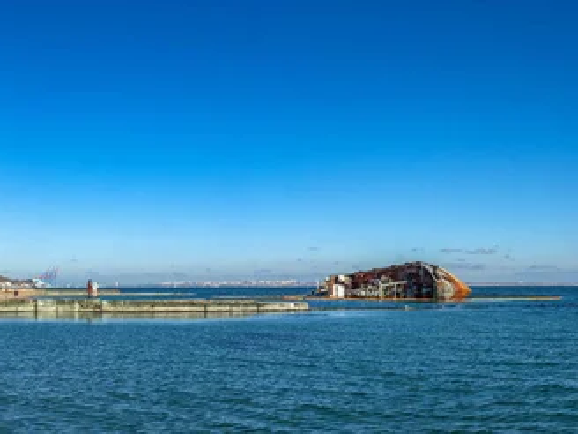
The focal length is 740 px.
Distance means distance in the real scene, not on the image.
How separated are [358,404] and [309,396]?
259cm

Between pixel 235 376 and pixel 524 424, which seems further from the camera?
pixel 235 376

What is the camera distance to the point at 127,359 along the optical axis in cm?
4140

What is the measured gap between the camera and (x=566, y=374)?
35557 millimetres

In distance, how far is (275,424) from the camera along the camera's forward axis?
2378 centimetres

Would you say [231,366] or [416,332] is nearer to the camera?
[231,366]

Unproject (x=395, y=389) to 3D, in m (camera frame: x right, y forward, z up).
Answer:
(4.38, 30.78, -7.10)

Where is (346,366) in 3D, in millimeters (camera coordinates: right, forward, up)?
(2942, 38451, -7705)

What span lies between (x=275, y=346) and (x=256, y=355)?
226 inches

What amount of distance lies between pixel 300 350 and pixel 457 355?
9615mm

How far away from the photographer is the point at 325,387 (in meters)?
31.3

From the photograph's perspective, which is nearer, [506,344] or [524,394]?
[524,394]

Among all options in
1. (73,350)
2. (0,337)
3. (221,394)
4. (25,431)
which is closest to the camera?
(25,431)

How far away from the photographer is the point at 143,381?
107 ft

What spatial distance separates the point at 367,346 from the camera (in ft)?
161

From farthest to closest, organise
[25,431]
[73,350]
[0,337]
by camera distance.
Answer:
[0,337]
[73,350]
[25,431]

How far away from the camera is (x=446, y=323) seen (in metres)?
73.8

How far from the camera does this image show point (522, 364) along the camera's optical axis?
130 feet

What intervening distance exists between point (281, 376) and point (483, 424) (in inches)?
494

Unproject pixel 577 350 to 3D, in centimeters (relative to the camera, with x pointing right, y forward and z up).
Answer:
(1803, 4722, -836)

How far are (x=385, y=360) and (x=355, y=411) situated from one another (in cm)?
1549

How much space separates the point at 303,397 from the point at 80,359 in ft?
58.2

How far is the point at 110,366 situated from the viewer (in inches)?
1495
